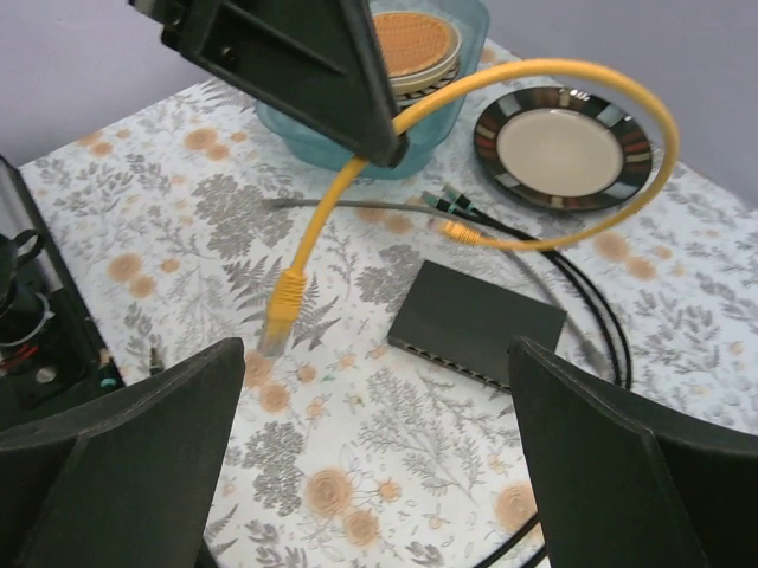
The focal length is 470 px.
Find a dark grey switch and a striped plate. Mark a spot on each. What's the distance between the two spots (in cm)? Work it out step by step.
Dark grey switch: pixel (480, 317), depth ≈ 47.4 cm
Striped plate: pixel (563, 142), depth ≈ 61.2 cm
Difference across the image ≈ 26.4 cm
Depth difference = 61.2 - 47.4 = 13.8 cm
Straight-line distance = √(difference across the image² + depth difference²) = √(26.4² + 13.8²) = 29.8 cm
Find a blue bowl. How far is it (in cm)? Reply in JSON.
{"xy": [456, 28], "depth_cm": 65.5}
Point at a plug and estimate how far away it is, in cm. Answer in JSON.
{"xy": [281, 317], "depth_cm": 20.5}
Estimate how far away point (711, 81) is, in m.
0.538
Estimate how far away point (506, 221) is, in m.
0.564
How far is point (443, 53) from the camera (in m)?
0.628
